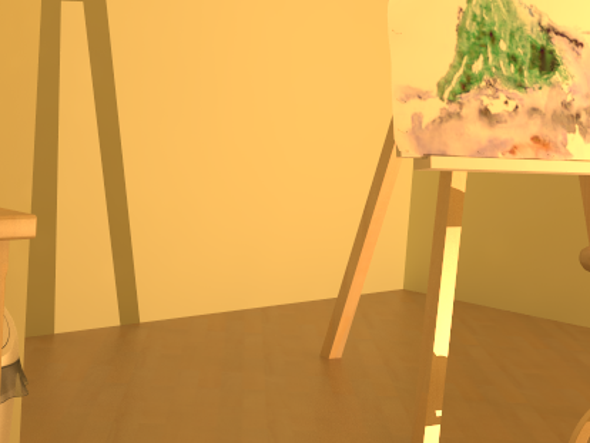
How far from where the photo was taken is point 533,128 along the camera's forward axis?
3.29 meters

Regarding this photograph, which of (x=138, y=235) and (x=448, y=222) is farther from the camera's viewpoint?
(x=138, y=235)

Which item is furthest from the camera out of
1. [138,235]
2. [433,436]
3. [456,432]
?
[138,235]

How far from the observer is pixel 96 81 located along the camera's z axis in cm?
423

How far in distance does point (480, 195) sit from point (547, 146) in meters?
2.01

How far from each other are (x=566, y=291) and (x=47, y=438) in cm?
259

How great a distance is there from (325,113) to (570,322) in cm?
130

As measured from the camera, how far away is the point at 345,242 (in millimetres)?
5280

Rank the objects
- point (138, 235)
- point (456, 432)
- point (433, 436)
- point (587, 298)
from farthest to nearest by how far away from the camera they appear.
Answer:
point (587, 298), point (138, 235), point (456, 432), point (433, 436)

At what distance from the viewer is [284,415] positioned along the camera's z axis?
3415mm

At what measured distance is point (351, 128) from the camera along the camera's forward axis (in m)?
5.21

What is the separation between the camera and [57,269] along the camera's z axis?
4.22 m

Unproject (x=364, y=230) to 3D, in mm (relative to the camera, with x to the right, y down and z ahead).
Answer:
(218, 27, 3959)

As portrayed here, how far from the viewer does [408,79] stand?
10.1 feet

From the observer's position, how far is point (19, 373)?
208cm

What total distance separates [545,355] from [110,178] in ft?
5.32

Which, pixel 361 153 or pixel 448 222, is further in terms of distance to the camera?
pixel 361 153

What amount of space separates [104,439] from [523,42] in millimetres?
1470

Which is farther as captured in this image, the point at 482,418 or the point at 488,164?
the point at 482,418

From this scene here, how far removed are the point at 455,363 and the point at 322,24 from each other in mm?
1560

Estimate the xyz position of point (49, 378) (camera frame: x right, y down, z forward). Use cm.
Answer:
(-69, 45, 366)

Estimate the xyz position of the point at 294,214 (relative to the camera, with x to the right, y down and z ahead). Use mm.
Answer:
(-1, -28, 5027)

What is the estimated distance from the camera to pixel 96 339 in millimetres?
4195
